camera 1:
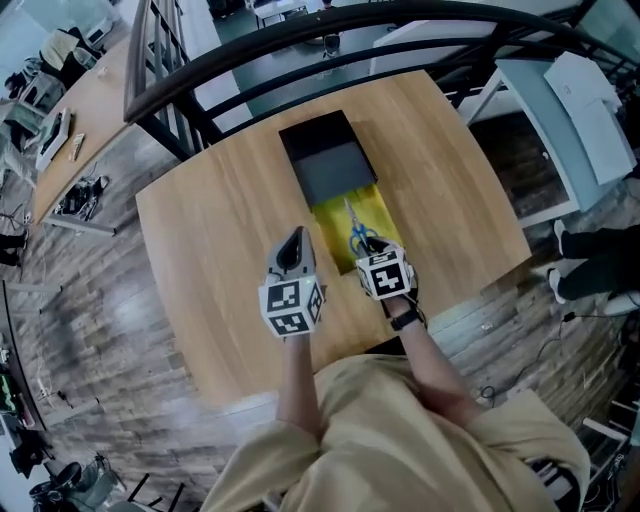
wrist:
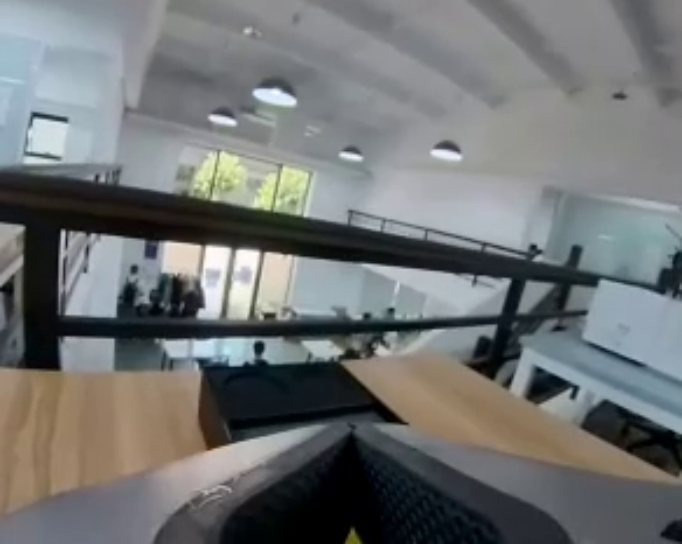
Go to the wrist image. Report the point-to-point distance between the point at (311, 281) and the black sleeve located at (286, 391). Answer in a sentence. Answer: The real-world distance between the point at (311, 281) and the black sleeve located at (286, 391) is approximately 6.7m.
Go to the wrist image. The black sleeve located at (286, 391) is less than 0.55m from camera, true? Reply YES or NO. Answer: YES
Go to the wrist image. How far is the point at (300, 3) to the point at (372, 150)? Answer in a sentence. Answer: The distance of the point at (300, 3) from the point at (372, 150) is about 3.6m.
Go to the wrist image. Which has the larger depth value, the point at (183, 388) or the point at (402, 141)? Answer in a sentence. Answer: Of the point at (183, 388) and the point at (402, 141), the camera is farther from the point at (402, 141).
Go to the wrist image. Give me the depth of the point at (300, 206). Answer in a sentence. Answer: The camera is separated from the point at (300, 206) by 6.8m.
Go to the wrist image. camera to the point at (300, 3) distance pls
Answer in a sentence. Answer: In camera coordinates, the point at (300, 3) has a depth of 3.7m.
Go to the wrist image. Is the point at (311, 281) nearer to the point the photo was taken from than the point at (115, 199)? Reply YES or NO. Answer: NO
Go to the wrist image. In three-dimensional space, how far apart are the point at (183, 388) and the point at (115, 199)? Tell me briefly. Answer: Straight-line distance, the point at (183, 388) to the point at (115, 199): 0.3m.
